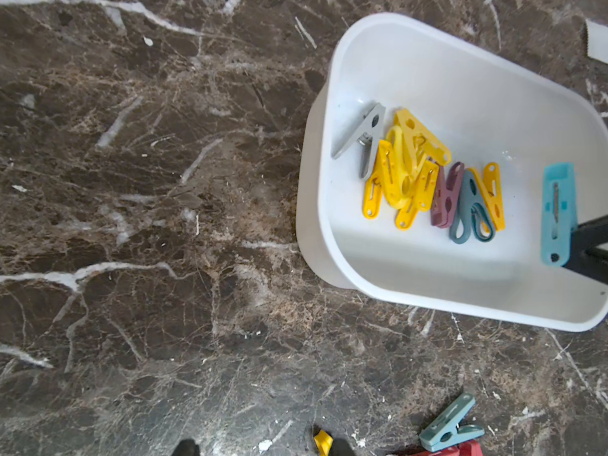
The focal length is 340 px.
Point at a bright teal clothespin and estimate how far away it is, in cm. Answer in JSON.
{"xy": [561, 221], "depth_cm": 19.5}
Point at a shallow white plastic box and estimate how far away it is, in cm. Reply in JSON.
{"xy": [504, 116], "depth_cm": 26.7}
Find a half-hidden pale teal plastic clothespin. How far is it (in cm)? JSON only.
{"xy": [444, 433], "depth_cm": 25.3}
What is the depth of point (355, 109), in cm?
26.1
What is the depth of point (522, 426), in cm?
29.2
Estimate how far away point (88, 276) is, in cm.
20.1
